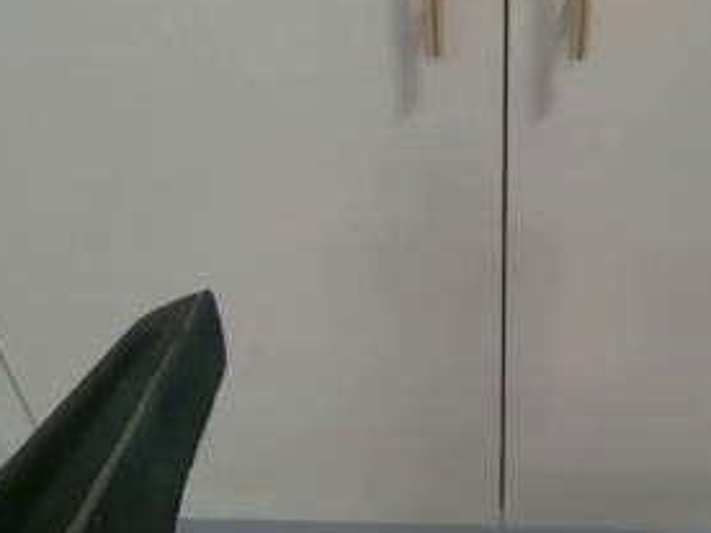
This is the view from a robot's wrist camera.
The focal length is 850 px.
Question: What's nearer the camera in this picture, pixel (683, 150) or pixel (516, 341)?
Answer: pixel (683, 150)

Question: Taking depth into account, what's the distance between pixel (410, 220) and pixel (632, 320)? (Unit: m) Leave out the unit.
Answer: 0.180

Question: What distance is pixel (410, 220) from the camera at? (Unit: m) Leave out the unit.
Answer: 0.580

